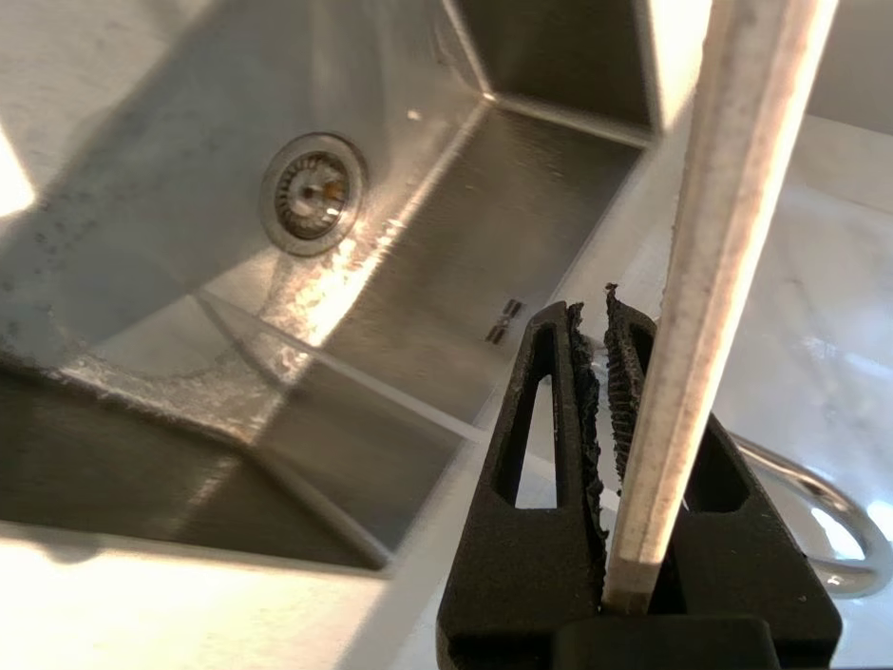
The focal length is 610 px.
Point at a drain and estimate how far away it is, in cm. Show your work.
Position in the image: (312, 191)
Endpoints: (303, 255), (320, 133)
Span in the image = √((320 - 303)² + (255 - 133)²) = 123 px
Actual span ≈ 11.3 cm
Depth = focal length · actual span / span in the image = 610 · 11.3 / 123 = 56.0 cm
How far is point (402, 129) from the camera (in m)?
0.621
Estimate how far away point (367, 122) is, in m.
0.578
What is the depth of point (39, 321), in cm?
40.8
